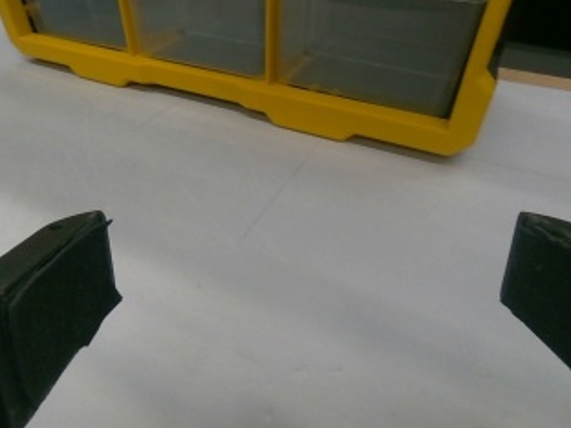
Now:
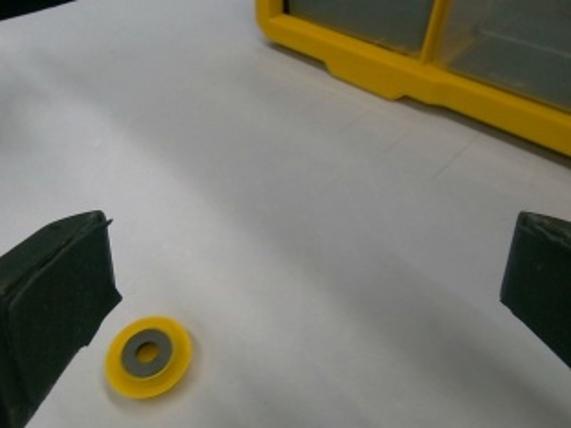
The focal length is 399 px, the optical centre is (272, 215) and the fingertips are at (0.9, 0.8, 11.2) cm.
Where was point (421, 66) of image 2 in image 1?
[132, 57]
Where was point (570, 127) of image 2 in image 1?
[219, 80]
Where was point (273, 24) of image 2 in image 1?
[24, 41]
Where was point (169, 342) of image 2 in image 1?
out of view
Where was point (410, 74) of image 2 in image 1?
[123, 63]
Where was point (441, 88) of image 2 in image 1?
[145, 69]
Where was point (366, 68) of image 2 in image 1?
[96, 64]
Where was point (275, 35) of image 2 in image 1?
[28, 50]
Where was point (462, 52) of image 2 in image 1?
[167, 45]
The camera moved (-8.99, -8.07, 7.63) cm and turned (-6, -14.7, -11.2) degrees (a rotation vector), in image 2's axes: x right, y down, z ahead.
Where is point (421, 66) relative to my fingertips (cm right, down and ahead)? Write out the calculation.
Same point in image 1: (132, 57)
Lens distortion: small
Corrected for the turn = (132, 57) rotated by (6, 14.7, 11.2) degrees = (272, 0)
Parallax in x = 272 - 421 = -149 px
Pixels from centre = 272 - 272 = 0 px
Depth = (focal length * move right - pixels from centre * move ahead) / parallax = (399 * (-8.99) - 0 * 7.63) / (-149) = (-3587.01 - 0) / (-149) = -3587.01 / (-149) = 24.1 cm
Right of the camera = (x - centre x) * depth / focal length = (421 - 272) * 24.1 / 399 = 9.0 cm
Down from the camera = (y - centre y) * depth / focal length = (66 - 215) * 24.1 / 399 = -9.0 cm
From the fingertips = (right, down, depth) - fingertips = (9.0, -9.0, 24.1) - (0.9, 0.8, 11.2) = (8.1, -9.8, 12.9) cm
Is that point where the fingertips would close? no
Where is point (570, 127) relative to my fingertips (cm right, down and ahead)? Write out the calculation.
Same point in image 1: (219, 80)
Lens distortion: small
Corrected for the turn = (219, 80) rotated by (6, 14.7, 11.2) degrees = (354, 32)
Parallax in x = 354 - 570 = -216 px
Pixels from centre = 354 - 272 = 82 px
Depth = (focal length * move right - pixels from centre * move ahead) / parallax = (399 * (-8.99) - 82 * 7.63) / (-216) = (-3587.01 - 625.66) / (-216) = -4212.67 / (-216) = 19.5 cm
Right of the camera: about 14.7 cm
Down from the camera: about -4.4 cm
From the fingertips = (right, down, depth) - fingertips = (14.7, -4.4, 19.5) - (0.9, 0.8, 11.2) = (13.8, -5.2, 8.3) cm
Is that point where the fingertips would close? no
